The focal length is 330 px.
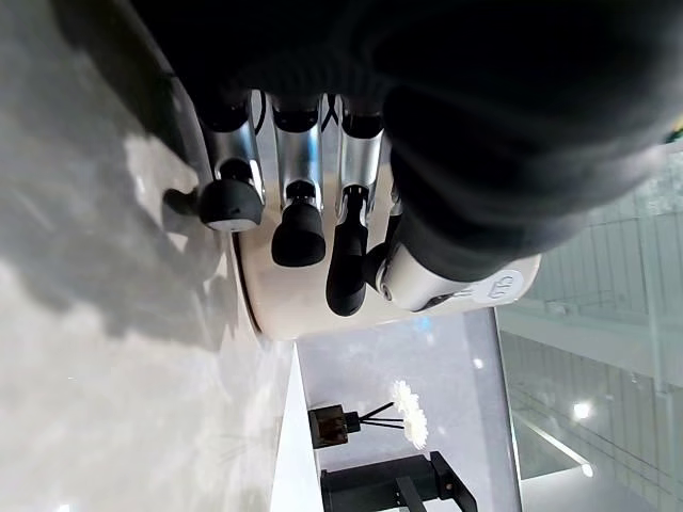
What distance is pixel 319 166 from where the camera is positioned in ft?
0.47

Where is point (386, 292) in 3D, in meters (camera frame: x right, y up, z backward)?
(0.013, -0.005, -0.110)

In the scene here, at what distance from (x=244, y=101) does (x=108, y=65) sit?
46 mm

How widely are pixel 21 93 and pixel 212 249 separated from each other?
0.08 m

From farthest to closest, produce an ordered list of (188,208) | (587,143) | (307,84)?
1. (188,208)
2. (307,84)
3. (587,143)

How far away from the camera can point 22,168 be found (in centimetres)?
4.1

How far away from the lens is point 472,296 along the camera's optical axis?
6.95 inches

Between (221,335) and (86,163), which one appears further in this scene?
(221,335)

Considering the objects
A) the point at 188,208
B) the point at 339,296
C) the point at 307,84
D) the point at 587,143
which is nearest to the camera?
the point at 587,143

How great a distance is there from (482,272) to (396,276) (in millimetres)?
28

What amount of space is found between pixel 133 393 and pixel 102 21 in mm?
72

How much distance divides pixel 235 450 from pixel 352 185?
10.9 cm

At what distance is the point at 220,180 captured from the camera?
0.378ft

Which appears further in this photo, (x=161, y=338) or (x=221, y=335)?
(x=221, y=335)

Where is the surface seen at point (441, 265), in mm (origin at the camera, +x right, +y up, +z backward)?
(21, 3, -75)

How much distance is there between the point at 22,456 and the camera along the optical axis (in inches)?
1.41

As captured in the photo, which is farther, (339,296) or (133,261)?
(339,296)

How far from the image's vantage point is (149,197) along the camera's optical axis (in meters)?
0.07

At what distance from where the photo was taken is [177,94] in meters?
0.10

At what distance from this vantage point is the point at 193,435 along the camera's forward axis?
8.0cm

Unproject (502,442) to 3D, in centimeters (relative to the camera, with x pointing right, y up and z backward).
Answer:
(25.5, -27.5, -54.8)

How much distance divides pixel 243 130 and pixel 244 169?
0.01m

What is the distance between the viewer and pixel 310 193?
0.478ft
